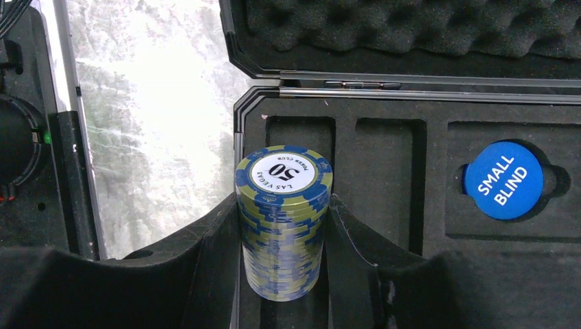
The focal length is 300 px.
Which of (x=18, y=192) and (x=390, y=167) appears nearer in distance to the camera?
(x=390, y=167)

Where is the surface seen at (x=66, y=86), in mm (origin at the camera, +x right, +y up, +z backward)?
(-173, 58, -222)

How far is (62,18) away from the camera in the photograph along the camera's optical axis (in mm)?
223

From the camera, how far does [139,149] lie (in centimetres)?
22.4

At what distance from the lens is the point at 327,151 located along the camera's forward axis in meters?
0.190

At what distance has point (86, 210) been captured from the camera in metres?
0.224

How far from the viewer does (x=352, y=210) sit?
19.0 cm

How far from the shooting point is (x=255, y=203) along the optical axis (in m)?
0.112

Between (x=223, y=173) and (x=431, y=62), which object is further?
(x=223, y=173)

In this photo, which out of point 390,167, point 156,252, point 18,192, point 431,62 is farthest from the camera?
point 18,192

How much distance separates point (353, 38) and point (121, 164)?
0.622 ft

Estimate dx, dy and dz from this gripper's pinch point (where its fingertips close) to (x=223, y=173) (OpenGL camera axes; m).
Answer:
(-0.049, 0.011, -0.074)

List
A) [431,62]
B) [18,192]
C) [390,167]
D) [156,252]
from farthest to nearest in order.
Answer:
[18,192], [390,167], [431,62], [156,252]

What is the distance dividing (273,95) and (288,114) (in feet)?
0.045

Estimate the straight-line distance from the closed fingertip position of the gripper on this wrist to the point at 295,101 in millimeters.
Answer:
58

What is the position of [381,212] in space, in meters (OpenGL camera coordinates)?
(0.055, -0.031, -0.190)

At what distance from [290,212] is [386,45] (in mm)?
112

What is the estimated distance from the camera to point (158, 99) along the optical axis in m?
0.223

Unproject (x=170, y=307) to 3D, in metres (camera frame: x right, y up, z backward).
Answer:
(-0.026, -0.031, -0.062)

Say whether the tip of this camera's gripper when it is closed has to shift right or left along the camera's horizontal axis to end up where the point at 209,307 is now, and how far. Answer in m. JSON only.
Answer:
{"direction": "left", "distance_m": 0.020}

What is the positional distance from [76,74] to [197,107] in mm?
97

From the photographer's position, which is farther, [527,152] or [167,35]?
[167,35]

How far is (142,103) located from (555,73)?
26.9 centimetres

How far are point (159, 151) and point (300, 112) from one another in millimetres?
120

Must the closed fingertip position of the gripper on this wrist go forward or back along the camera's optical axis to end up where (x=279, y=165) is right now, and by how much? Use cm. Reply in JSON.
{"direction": "back", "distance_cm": 2.2}

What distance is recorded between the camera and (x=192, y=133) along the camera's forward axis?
0.732ft

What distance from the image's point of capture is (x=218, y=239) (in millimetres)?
98
